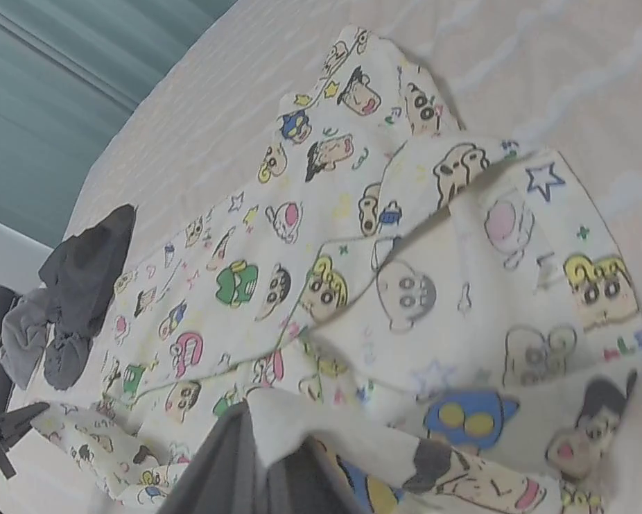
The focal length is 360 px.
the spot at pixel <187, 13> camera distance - 49.6 inches
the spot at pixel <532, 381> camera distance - 6.6 inches
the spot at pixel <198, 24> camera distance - 51.7 inches
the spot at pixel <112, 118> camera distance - 62.6 inches
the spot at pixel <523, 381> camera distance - 6.7 inches
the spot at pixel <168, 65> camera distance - 56.6 inches
